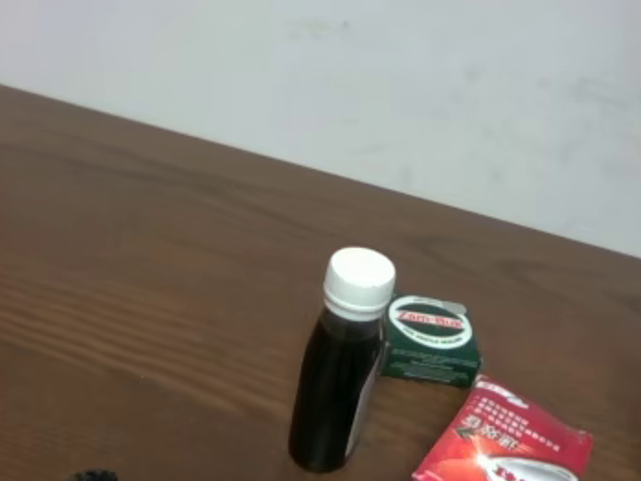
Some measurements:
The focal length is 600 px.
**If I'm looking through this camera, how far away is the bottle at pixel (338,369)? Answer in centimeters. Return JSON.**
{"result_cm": 26.7}

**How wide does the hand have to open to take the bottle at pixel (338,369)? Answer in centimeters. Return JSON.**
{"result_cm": 3.4}

